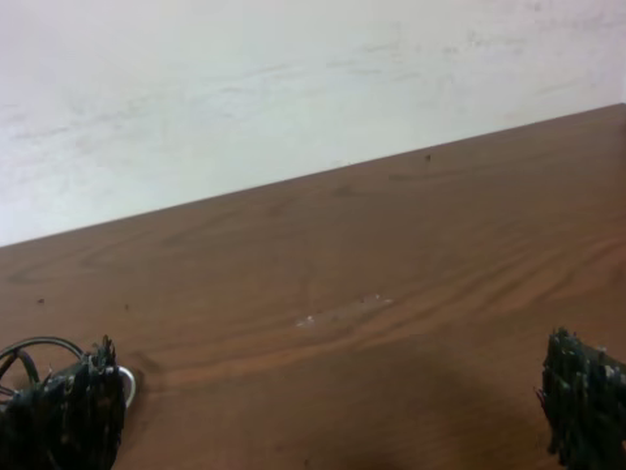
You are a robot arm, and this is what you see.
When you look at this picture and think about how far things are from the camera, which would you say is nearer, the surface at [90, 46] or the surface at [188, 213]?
surface at [90, 46]
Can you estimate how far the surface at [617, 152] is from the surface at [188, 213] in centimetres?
55.4
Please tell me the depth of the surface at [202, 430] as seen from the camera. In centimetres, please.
29.0
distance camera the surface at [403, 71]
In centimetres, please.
57.1
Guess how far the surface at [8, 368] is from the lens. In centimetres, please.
38.8
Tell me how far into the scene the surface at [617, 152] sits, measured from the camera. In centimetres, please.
50.0
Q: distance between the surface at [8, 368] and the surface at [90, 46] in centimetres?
36.4
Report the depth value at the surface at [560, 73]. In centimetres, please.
60.4
